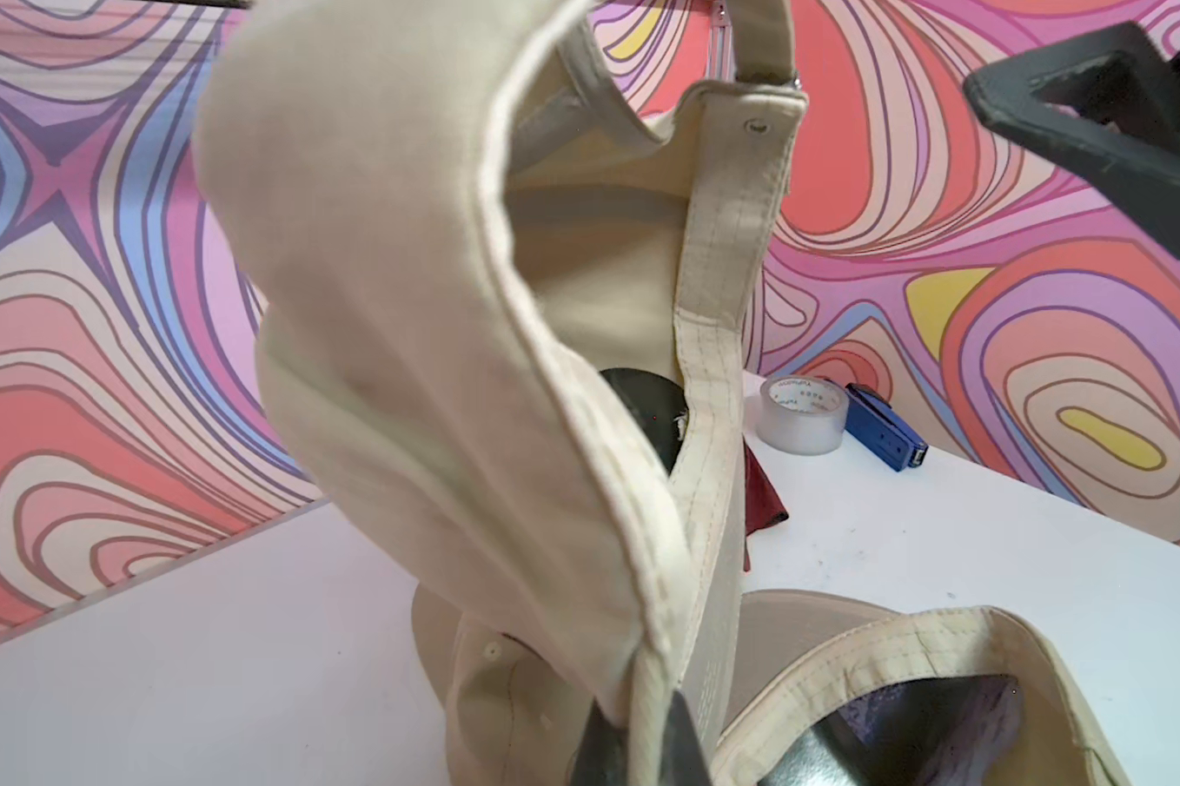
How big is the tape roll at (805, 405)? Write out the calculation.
Real size ≈ 9.0 cm
Opposite edges: (761, 411), (846, 419)
Size in the image = √((846 − 761)² + (419 − 411)²) = 85 px
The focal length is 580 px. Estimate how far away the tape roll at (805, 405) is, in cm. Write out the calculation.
Depth = focal length × real size ÷ size in the image = 580 × 9.0 ÷ 85 = 61.4 cm
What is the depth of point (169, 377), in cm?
47.0
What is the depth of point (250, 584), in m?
0.462
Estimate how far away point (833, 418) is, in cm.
63.5
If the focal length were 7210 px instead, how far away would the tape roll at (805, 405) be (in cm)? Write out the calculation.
Depth = focal length × real size ÷ size in the image = 7210 × 9.0 ÷ 85 = 763.4 cm
